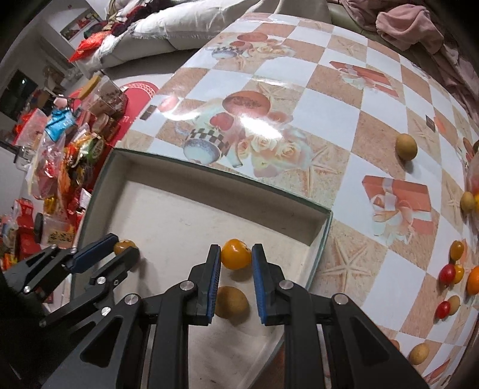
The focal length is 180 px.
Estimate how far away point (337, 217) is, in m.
0.130
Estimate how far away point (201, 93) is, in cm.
19.1
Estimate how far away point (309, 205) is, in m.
0.108
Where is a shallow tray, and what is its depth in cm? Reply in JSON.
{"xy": [175, 207], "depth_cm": 15.9}
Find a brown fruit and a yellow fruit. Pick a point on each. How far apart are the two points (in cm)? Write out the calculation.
Brown fruit: at (232, 301), depth ~ 11.0 cm
Yellow fruit: at (235, 253), depth ~ 12.1 cm
Offset across the image ~ 3.1 cm
Depth offset = 12.1 - 11.0 = 1.1 cm
Distance = sqrt(offset across the image**2 + depth offset**2) = sqrt(3.1**2 + 1.1**2) = 3.3 cm
